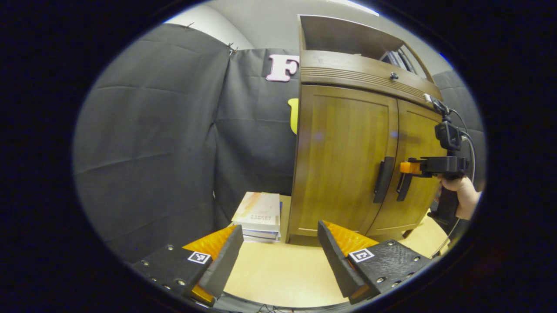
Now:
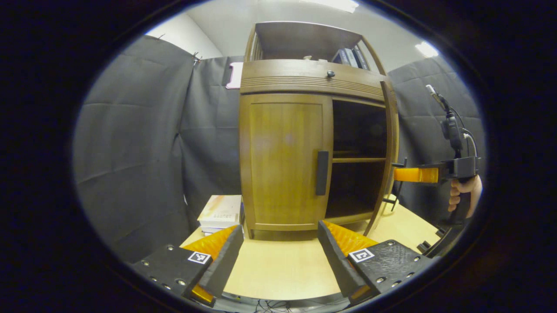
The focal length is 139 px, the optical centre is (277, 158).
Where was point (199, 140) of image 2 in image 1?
[236, 131]
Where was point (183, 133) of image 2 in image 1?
[219, 123]
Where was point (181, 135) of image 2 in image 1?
[216, 125]
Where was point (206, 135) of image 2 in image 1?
[243, 126]
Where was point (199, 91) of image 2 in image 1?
[238, 82]
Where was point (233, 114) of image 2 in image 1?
[272, 107]
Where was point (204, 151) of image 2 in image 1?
[240, 142]
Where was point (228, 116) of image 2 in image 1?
[267, 109]
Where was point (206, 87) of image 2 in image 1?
[244, 78]
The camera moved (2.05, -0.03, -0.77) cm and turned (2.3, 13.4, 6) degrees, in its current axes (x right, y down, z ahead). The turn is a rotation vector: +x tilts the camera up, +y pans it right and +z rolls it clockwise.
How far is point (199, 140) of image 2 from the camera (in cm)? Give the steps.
Same point in image 1: (236, 131)
Lens distortion: too large to triangulate
Depth: about 87.6 cm
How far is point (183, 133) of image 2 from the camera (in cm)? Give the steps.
Same point in image 1: (219, 123)
Lens distortion: too large to triangulate
Depth: about 86.2 cm
